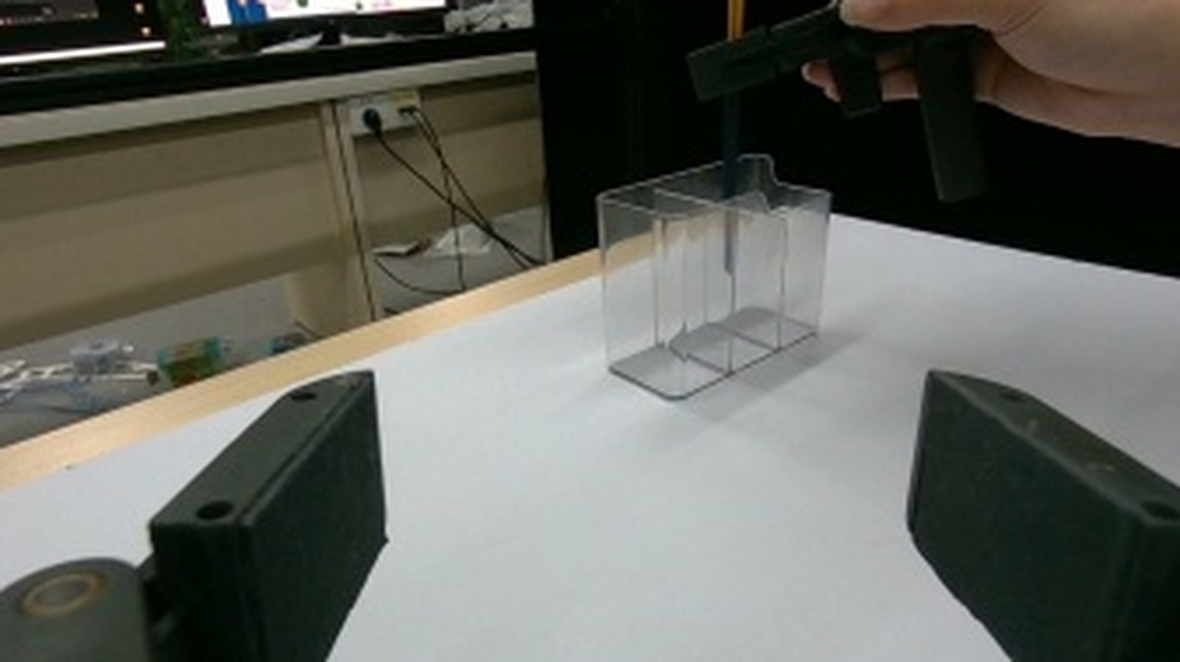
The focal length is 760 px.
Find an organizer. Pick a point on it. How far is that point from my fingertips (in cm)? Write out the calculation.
Where the fingertips would meet: at (653, 413), depth ≈ 11.4 cm
Organizer: at (758, 288), depth ≈ 40.9 cm
Forward = object depth − fingertip depth = 40.9 − 11.4 = 29.5 cm
Right of the fingertips ≈ 8.2 cm
Down from the fingertips ≈ -4.8 cm
Total distance = √(forward² + right² + down²) = √(29.5² + 8.2² + (-4.8)²) = 31.0 cm
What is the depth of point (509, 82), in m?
1.723
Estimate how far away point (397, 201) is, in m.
1.678
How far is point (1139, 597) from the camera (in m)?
0.067
